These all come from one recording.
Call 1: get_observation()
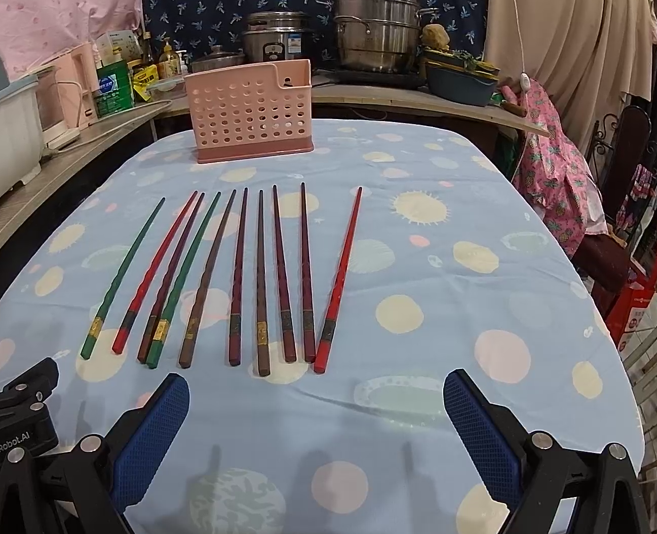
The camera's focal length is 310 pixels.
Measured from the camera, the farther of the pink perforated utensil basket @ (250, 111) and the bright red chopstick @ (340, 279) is the pink perforated utensil basket.
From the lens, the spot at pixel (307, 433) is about 0.159m away.
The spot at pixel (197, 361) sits 0.193m from the camera.
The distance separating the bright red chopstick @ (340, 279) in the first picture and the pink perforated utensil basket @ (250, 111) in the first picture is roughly 0.316m.
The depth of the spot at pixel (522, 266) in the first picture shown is 0.265m.
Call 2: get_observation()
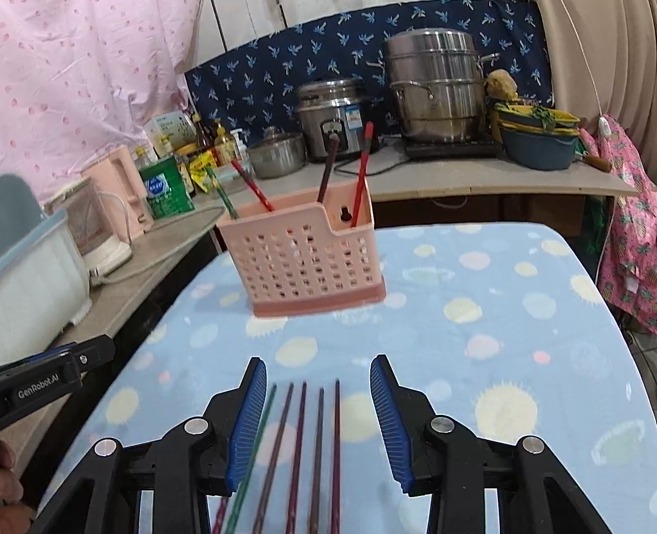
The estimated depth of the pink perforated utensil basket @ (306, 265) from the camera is 0.380m.
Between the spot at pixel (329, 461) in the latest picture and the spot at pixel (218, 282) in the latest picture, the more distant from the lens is the spot at pixel (218, 282) in the latest picture.
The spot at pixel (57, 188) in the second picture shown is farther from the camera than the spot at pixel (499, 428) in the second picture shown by 0.360m.
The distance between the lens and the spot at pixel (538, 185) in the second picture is 0.562m.
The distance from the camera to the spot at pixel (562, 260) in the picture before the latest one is 0.275m.
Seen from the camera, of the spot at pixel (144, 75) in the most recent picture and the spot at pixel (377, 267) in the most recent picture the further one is the spot at pixel (144, 75) in the most recent picture.
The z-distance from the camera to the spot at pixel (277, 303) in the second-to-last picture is 0.233m.
